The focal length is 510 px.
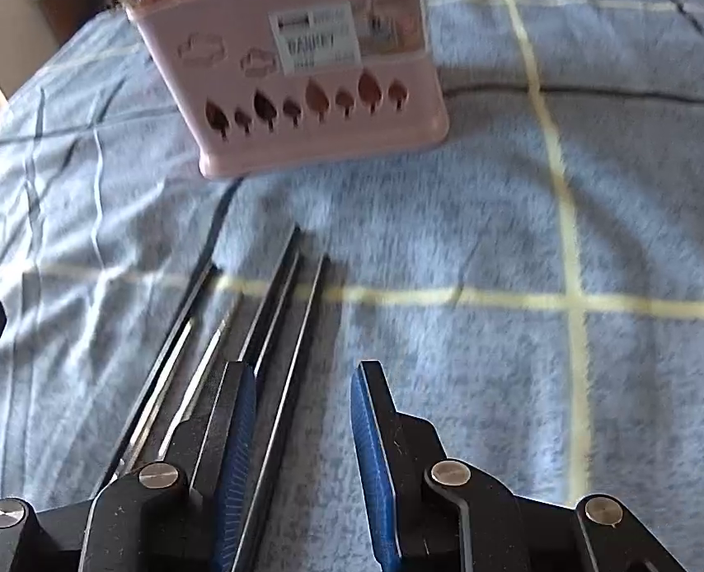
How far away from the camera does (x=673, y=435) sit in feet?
0.479

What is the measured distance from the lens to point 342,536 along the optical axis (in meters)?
0.152

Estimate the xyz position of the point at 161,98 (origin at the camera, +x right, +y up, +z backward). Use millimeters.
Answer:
(-147, 146, -357)

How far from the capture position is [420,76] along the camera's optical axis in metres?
0.237

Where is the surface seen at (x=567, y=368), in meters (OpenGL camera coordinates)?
(0.078, -0.030, -0.171)

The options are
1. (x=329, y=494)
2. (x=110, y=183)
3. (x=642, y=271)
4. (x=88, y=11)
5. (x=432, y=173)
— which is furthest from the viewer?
(x=88, y=11)

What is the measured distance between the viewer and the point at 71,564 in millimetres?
63

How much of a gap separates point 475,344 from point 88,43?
59.4 centimetres

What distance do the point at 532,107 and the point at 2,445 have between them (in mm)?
330

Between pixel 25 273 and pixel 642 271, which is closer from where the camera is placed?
pixel 642 271

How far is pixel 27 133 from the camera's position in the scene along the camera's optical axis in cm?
38.6

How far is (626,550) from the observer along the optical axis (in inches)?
2.42

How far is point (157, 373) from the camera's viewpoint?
0.203 metres

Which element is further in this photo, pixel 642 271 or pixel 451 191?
pixel 451 191

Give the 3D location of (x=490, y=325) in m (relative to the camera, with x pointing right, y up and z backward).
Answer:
(0.053, -0.016, -0.188)

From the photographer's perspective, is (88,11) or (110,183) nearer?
(110,183)

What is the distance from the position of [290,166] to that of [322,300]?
0.094 meters

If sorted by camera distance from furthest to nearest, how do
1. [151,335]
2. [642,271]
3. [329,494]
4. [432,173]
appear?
[432,173] → [151,335] → [642,271] → [329,494]

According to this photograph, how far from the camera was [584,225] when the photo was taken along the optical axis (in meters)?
0.206

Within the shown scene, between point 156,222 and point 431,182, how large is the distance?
0.147m

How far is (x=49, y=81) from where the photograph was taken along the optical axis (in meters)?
0.464

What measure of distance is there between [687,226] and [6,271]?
37.7 centimetres

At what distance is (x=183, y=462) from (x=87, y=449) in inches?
5.24
